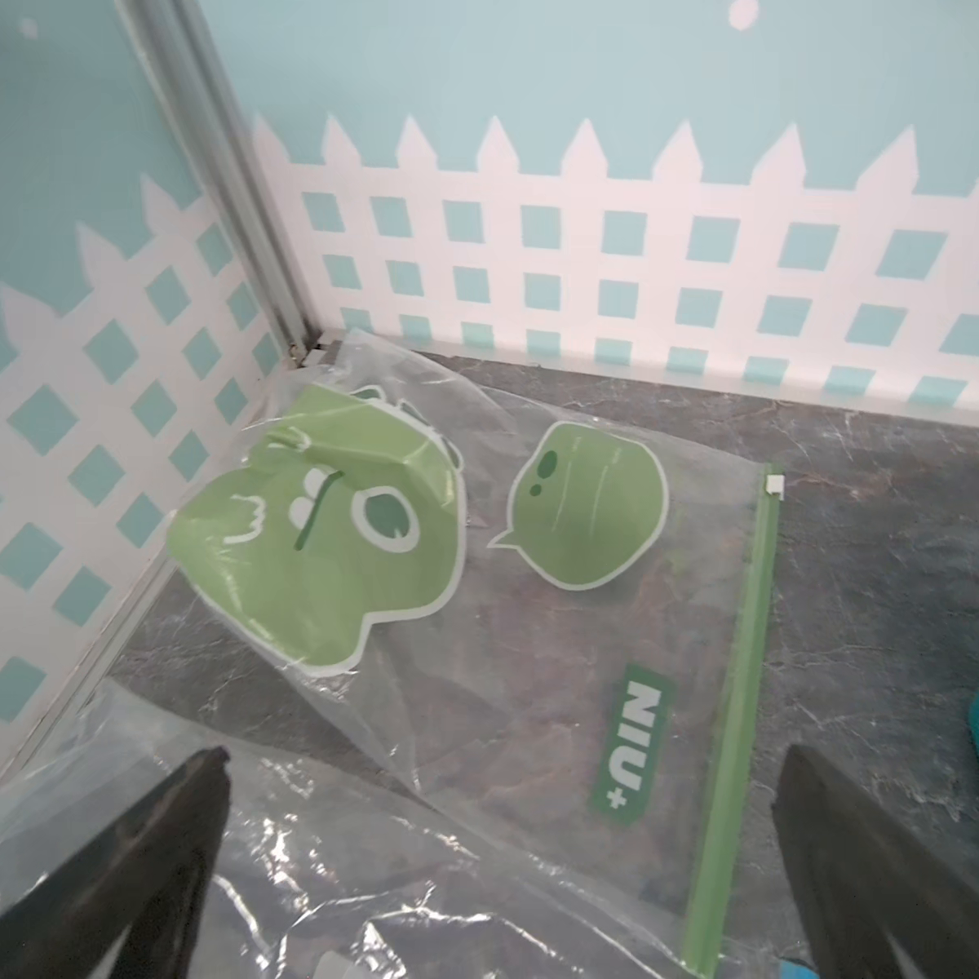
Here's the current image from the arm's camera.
forward end effector travel left to the bag seen at [489, 565] ... 216 mm.
side offset from the gripper to the bag seen at [489, 565] ... Left 6 mm.
